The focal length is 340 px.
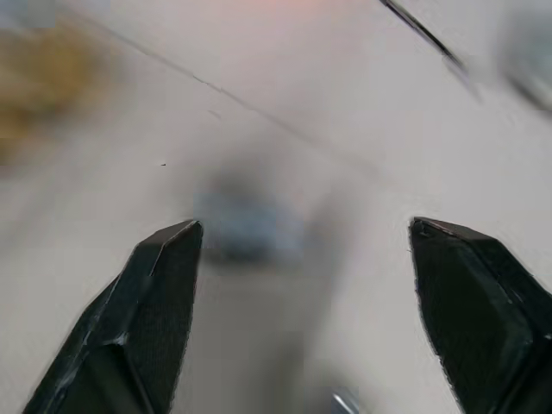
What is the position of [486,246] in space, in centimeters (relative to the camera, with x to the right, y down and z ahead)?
(4.6, 0.8, 7.2)

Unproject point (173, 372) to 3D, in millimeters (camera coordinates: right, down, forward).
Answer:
(-21, 36, 75)

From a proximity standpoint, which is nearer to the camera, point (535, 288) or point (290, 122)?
point (535, 288)

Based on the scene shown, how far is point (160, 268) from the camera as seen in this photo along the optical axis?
0.070 m

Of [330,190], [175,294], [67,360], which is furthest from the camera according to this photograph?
[330,190]

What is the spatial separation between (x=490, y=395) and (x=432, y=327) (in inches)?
0.86

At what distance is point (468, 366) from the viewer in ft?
0.228

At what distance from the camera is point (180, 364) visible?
0.261ft

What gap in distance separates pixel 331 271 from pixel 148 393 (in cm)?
11.2

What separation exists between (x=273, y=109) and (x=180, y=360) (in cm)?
17.6

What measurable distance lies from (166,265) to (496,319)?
0.065 metres

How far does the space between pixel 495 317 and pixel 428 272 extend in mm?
27

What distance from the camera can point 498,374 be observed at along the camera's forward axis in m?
0.062

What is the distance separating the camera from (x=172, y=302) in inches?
2.95

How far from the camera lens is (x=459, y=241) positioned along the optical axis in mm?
75

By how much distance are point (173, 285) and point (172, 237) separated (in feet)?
0.036

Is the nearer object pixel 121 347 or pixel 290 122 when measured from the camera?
pixel 121 347

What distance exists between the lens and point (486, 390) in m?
0.065

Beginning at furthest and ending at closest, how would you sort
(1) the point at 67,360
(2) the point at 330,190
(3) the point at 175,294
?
(2) the point at 330,190, (3) the point at 175,294, (1) the point at 67,360

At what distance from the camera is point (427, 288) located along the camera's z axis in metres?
0.089

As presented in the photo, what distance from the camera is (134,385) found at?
6.1 centimetres

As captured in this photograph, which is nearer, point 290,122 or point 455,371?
point 455,371

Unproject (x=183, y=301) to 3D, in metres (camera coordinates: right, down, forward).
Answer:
(-0.021, 0.023, 0.083)
